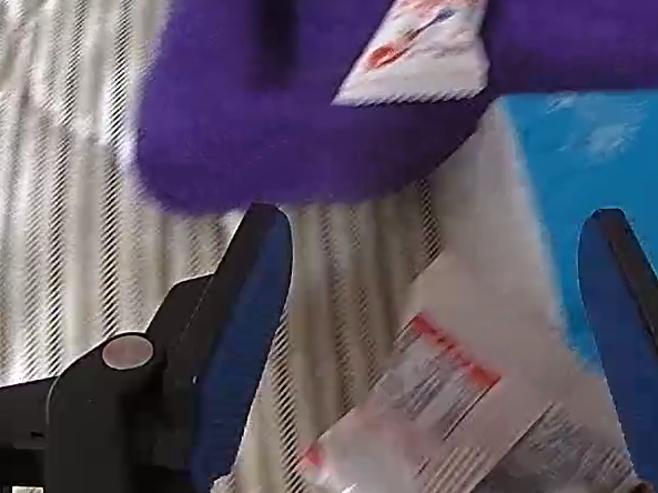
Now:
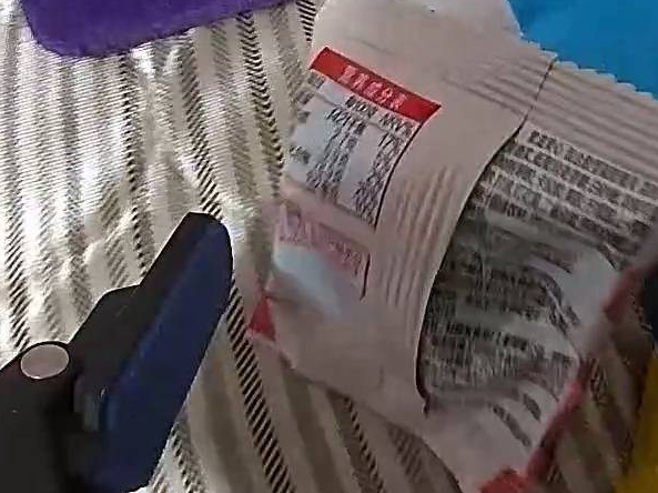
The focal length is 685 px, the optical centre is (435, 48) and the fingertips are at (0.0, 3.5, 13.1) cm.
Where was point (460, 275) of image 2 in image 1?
[488, 484]
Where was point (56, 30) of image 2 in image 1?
[166, 194]
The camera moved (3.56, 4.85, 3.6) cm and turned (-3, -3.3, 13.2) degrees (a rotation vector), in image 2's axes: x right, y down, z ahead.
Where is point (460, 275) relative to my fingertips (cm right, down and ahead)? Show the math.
Same point in image 1: (488, 484)
Lens distortion: too large to triangulate
Depth ≈ 9.3 cm
Right of the camera = (x - centre x) * depth / focal length = (460 - 435) * 9.3 / 685 = 0.3 cm
Down from the camera = (y - centre y) * depth / focal length = (275 - 48) * 9.3 / 685 = 3.1 cm
Offset = (right, down, depth) - fingertips = (0.3, 3.1, 9.3) - (0.0, 3.5, 13.1) = (0.3, -0.4, -3.8) cm
Between the fingers? maybe
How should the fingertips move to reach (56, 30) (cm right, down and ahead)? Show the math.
Same point in image 1: (166, 194)
Lens distortion: too large to triangulate
Depth ≈ 14.3 cm
Right of the camera ≈ -8.9 cm
Down from the camera ≈ -0.4 cm
Offset = (right, down, depth) - fingertips = (-8.9, -0.4, 14.3) - (0.0, 3.5, 13.1) = (-8.9, -3.9, 1.2) cm
Between the fingers? no
